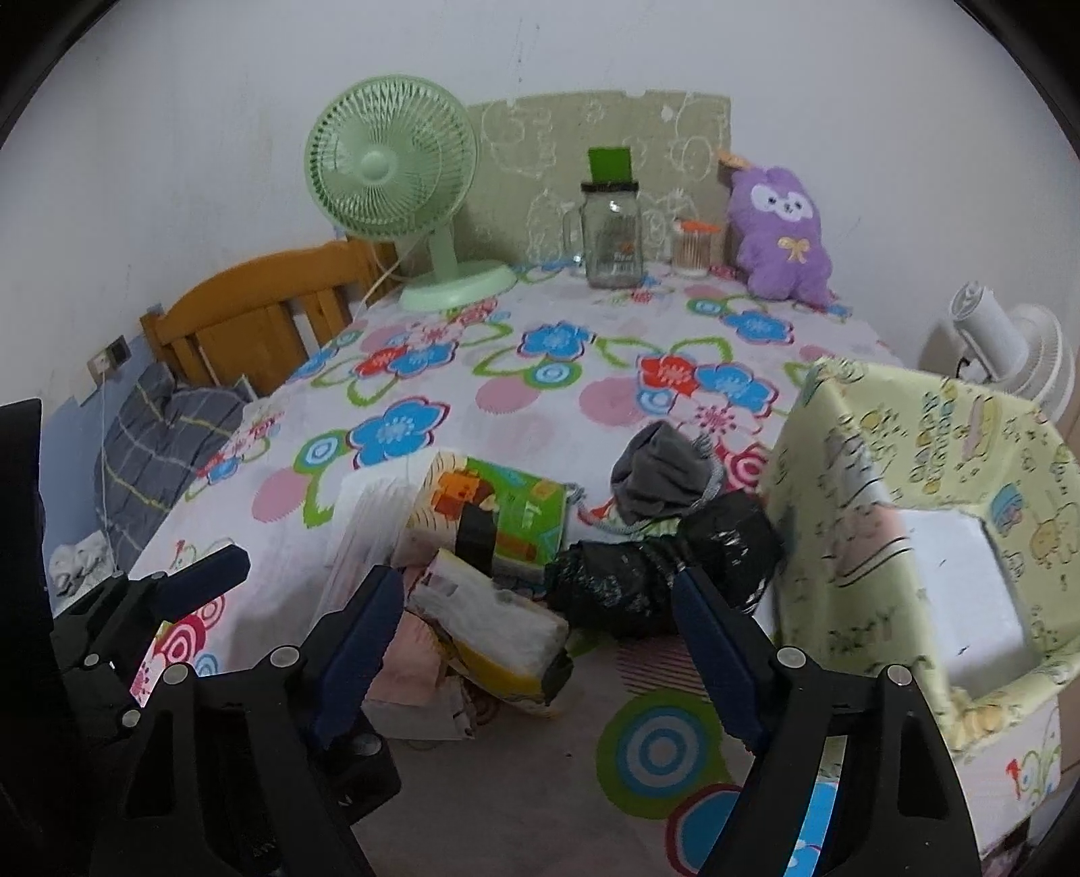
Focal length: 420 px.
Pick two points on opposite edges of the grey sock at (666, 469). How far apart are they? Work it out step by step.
Physical size ≈ 5.8 cm
Edge pixels: (612, 495), (713, 448)
Size in the image = sqrt((713 - 612)^2 + (495 - 448)^2) = 111 px
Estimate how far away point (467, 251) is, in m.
0.625
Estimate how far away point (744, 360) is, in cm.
33.3
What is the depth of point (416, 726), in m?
0.138
